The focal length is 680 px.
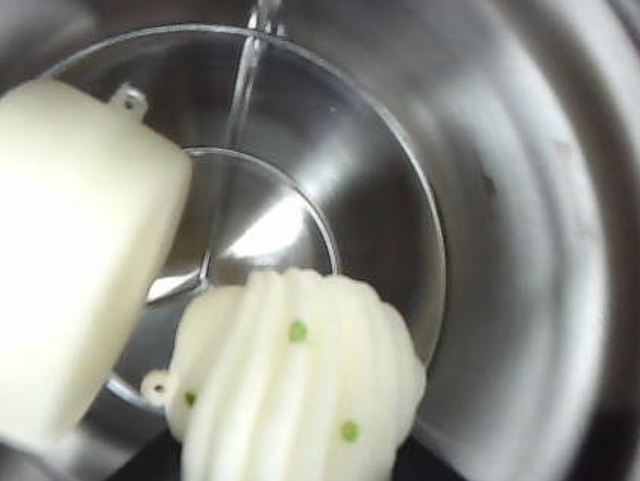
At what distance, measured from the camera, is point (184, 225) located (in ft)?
0.44

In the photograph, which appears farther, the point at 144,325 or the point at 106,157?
the point at 144,325

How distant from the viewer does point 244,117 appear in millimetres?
132

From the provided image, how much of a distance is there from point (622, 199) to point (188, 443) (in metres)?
0.08

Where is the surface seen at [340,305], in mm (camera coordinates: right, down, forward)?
(3, 11, 111)

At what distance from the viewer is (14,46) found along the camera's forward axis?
0.369ft

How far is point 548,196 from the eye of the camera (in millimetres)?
119

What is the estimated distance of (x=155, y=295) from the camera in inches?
6.04

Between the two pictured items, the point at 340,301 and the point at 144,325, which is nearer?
the point at 340,301

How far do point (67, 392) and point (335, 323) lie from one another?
0.149ft

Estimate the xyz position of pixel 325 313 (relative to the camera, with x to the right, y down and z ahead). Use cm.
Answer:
(0.1, 1.2, 11.0)

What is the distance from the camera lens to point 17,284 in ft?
0.34

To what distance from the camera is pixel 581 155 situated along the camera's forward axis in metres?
0.12

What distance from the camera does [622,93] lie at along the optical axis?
11.5cm

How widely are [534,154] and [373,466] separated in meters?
0.06

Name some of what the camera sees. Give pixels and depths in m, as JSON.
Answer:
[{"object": "smooth cream bun", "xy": [26, 261], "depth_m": 0.104}, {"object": "steel pot", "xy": [570, 216], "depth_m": 0.118}]

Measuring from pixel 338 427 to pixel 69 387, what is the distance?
0.147 ft

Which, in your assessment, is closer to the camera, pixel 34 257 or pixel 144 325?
pixel 34 257
